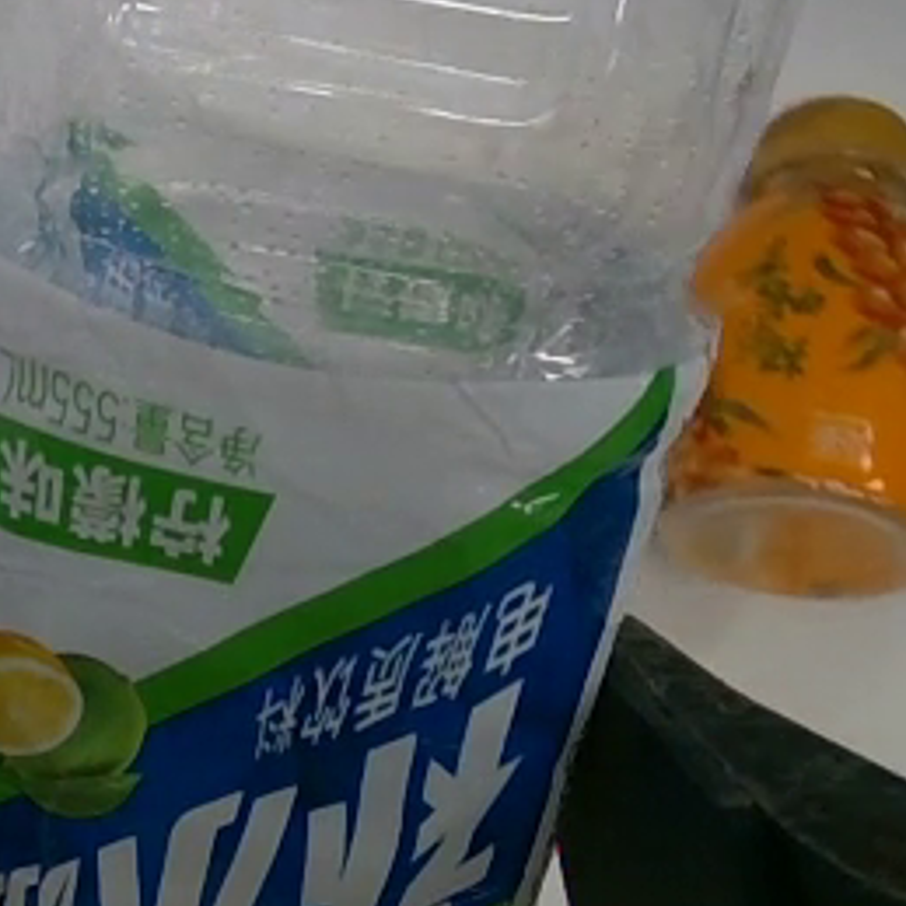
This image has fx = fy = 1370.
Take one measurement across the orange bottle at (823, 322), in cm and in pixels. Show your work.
Physical span ~ 12.6 cm
Endpoints: (799, 594), (843, 99)
Span in the image = sqrt((843 - 799)**2 + (594 - 99)**2) = 497 px
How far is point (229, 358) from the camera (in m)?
0.094
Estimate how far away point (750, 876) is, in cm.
7.9
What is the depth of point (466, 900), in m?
0.113
